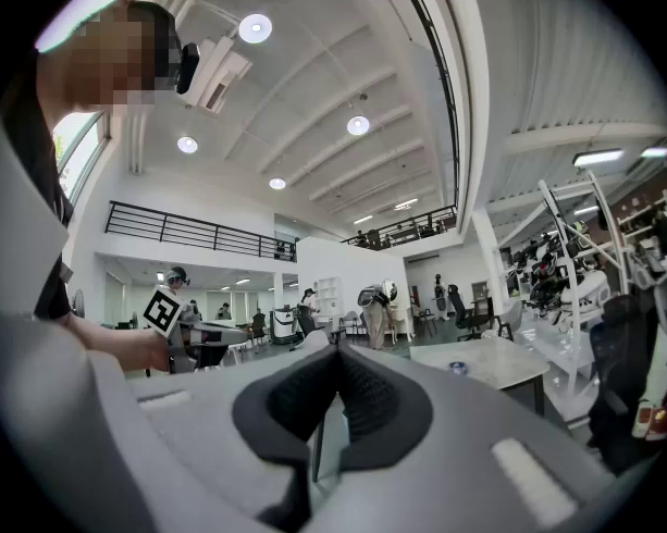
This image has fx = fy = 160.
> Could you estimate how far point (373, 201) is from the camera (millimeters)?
Depth: 8580mm.
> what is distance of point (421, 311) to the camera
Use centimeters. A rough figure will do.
The depth is 380cm.
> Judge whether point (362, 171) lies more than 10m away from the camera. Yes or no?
no
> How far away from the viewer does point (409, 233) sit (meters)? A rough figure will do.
I'd estimate 5.84m.
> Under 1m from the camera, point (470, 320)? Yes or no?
no
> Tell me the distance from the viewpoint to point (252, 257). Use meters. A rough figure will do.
5.32m, roughly.
